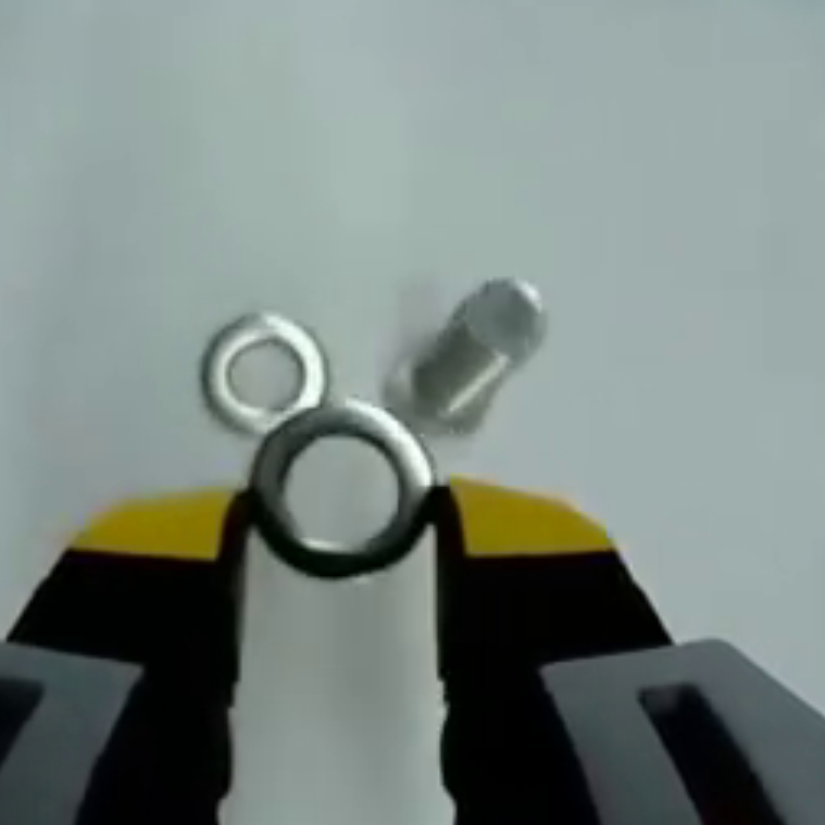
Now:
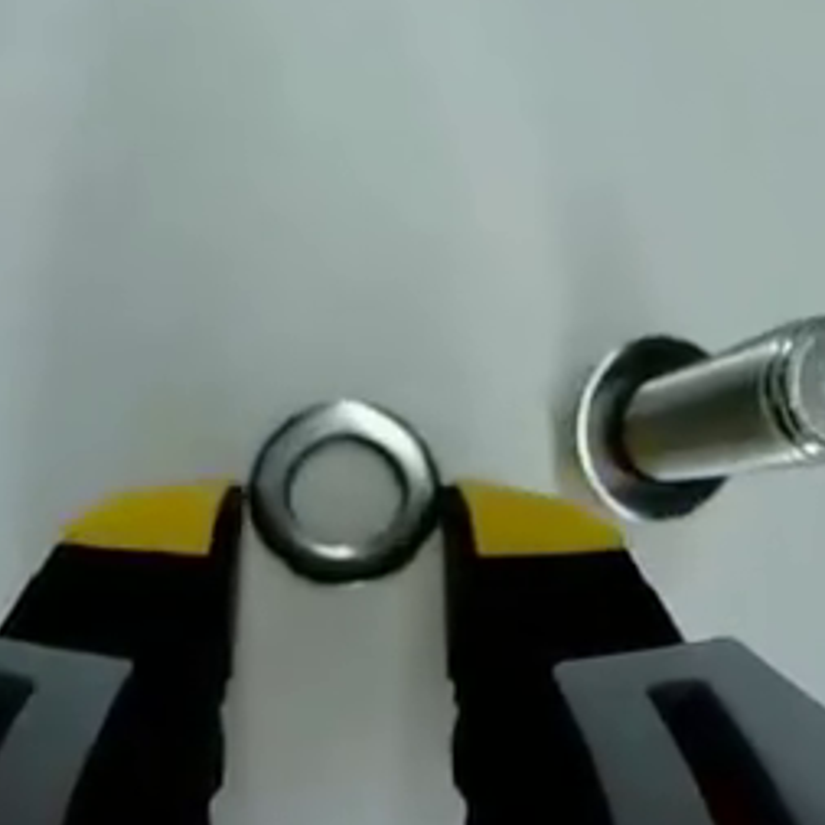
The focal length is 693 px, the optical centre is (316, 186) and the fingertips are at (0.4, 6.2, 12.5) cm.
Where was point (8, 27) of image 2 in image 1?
[13, 100]
